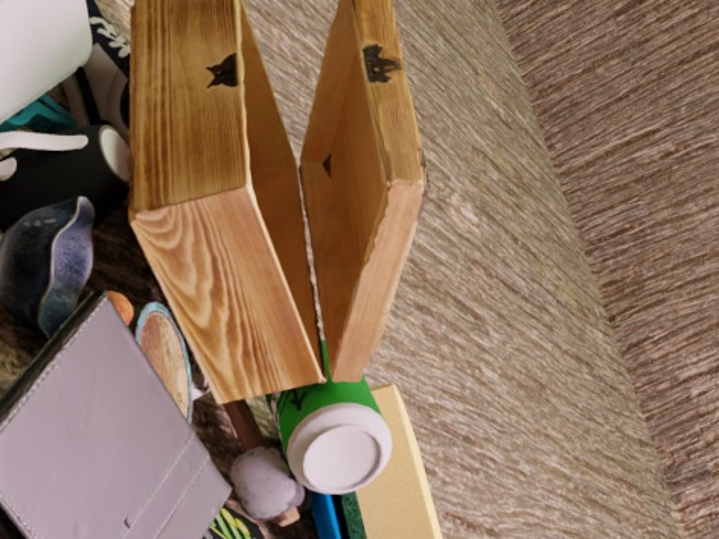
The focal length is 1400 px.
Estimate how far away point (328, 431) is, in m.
1.157
